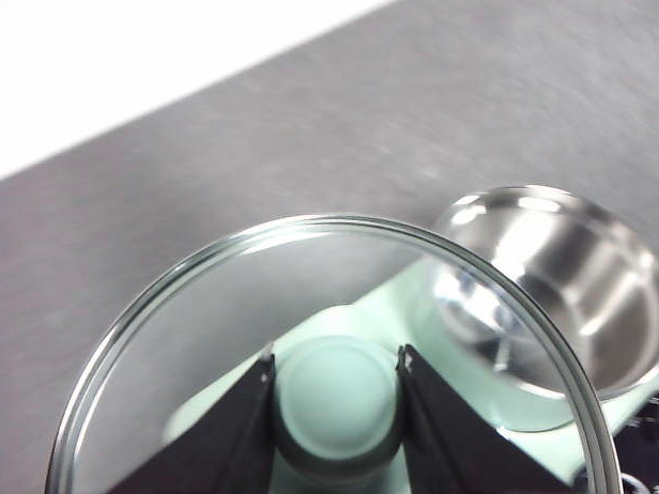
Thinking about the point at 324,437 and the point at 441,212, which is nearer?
the point at 324,437

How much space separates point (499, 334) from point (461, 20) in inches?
26.41

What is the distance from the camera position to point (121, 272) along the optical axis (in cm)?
48.0

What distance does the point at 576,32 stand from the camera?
27.57 inches

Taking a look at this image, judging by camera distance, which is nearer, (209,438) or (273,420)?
(209,438)

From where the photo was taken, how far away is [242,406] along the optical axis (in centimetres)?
9.3

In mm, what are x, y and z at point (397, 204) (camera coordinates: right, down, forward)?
(74, -46, 529)

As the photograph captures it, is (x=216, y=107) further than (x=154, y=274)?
Yes

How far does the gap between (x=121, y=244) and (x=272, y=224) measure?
14.75 inches

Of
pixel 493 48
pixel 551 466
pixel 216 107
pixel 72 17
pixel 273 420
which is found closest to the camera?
pixel 273 420

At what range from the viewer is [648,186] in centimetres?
54.2

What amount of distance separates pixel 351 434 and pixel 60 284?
0.456m

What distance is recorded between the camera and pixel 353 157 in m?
0.566

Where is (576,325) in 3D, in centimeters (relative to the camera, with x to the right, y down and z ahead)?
(18.4, 5.9, 36.1)

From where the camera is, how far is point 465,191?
0.539 meters

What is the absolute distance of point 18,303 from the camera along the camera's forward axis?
1.514 ft

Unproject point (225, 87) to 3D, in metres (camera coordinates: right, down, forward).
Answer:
(-0.134, -0.206, 0.630)

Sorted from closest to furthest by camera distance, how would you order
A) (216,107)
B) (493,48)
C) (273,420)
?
(273,420) → (216,107) → (493,48)

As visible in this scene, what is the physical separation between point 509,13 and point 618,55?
0.165m

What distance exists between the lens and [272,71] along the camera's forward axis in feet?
2.129

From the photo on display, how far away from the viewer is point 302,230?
17.5 centimetres

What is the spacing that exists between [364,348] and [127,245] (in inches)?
17.37

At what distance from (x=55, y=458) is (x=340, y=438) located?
9.1cm
